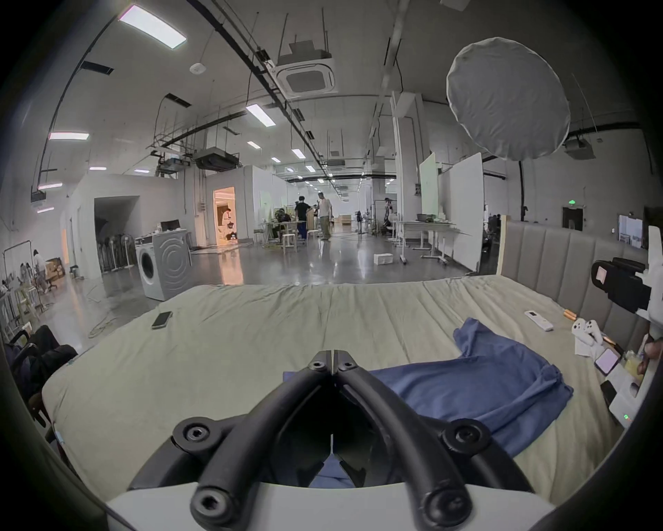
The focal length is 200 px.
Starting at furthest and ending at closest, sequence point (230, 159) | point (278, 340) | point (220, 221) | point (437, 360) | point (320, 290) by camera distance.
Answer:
point (220, 221) → point (230, 159) → point (320, 290) → point (278, 340) → point (437, 360)

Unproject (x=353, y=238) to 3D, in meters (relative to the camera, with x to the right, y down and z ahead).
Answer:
(0.720, -0.897, 6.333)

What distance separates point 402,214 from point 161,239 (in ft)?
18.757

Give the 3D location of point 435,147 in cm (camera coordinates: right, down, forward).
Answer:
(352.5, -404.1, 530.7)

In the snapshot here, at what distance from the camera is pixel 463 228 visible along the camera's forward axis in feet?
8.963

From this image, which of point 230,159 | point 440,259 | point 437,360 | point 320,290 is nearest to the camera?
point 437,360

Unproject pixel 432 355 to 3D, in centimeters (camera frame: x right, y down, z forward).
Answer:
(26.6, 23.4, 44.0)

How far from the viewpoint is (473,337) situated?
43.7 cm

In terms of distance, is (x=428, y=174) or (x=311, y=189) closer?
(x=428, y=174)

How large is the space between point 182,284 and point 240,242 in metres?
5.055

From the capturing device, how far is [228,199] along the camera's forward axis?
6617 mm

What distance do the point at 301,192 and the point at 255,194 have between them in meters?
1.777

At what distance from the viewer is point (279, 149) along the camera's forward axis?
679.8 centimetres

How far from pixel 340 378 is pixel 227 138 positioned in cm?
803.4

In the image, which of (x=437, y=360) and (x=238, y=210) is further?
(x=238, y=210)

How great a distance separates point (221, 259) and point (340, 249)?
10.020 feet

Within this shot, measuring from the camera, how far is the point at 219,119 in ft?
11.679

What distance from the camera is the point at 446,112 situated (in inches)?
187.17

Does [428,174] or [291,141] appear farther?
[291,141]

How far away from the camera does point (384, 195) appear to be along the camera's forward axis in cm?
681.6

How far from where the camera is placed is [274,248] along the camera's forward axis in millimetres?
5486

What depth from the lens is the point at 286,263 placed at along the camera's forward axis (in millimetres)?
3748

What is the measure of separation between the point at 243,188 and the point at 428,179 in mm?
6068
